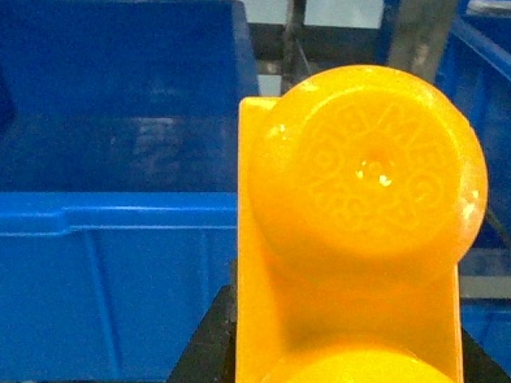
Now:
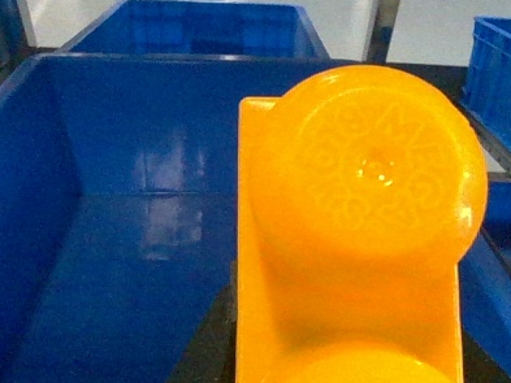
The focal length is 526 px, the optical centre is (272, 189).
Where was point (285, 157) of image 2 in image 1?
moved
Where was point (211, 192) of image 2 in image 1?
[123, 115]
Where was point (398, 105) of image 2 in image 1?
moved
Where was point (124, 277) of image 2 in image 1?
[38, 170]
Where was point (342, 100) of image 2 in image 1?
moved
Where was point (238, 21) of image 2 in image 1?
out of view
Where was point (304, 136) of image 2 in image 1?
moved
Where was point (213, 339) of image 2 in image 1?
on the gripper
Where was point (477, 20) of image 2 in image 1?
out of view
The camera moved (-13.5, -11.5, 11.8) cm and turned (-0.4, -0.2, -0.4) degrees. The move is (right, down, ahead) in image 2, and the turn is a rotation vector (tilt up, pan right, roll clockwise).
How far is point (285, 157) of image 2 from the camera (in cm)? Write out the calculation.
In image 1: it moved, so can't triangulate
Depth ≈ 6.2 cm
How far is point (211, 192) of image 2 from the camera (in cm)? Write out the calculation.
In image 1: (123, 115)
Lens distortion: small
With the camera's turn undone = (123, 115) rotated by (0.4, 0.2, 0.4) degrees = (125, 110)
Shift in x = 125 - 211 = -86 px
Pixels from centre = 125 - 272 = -147 px
Depth = (focal length · move right - pixels from centre · move ahead) / shift = (526 · (-13.5) - (-147) · 11.8) / (-86) = (-7101 - (-1734.6)) / (-86) = -5366.4 / (-86) = 62.4 cm
